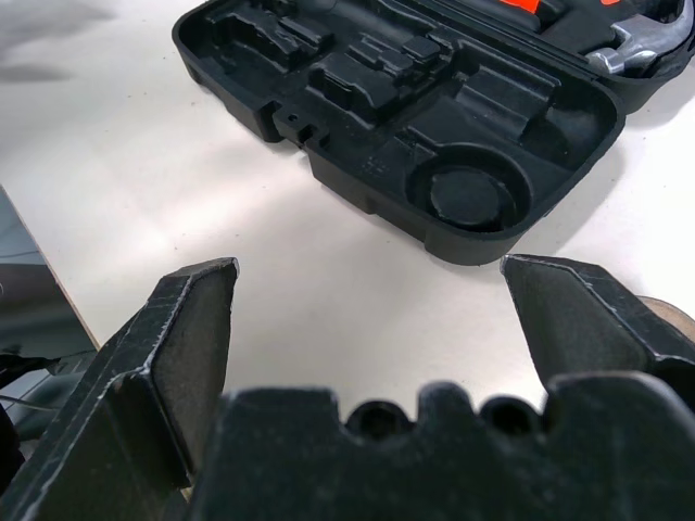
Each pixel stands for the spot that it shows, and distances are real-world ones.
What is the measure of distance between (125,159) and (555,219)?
9.28 inches

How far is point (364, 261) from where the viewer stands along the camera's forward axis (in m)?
0.20

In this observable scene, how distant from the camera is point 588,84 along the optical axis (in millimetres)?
229

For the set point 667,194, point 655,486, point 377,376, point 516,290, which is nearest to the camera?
point 655,486

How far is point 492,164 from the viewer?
0.707 ft

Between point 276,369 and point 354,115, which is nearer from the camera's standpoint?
point 276,369

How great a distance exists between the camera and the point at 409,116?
0.776 ft

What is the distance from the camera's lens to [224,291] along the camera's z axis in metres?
0.09

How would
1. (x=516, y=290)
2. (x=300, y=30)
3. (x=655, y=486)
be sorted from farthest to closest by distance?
1. (x=300, y=30)
2. (x=516, y=290)
3. (x=655, y=486)

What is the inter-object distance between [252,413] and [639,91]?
288 mm

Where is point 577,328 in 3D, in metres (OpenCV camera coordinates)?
(0.041, 0.012, 0.074)

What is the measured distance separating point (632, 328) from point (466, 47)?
244mm

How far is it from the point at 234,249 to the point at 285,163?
6.1 centimetres

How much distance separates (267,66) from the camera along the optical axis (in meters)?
0.27

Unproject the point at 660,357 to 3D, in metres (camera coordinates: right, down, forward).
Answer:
(0.043, 0.013, 0.057)

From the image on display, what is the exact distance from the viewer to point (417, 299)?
19.3cm

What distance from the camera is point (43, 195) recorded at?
0.748ft

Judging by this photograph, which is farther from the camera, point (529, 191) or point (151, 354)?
point (529, 191)

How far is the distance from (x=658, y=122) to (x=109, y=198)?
0.32 metres

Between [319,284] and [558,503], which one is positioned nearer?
[558,503]

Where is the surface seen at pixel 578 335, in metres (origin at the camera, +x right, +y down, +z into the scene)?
(0.041, 0.013, 0.074)

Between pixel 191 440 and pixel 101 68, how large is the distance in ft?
1.00

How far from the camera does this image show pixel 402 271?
0.20 metres
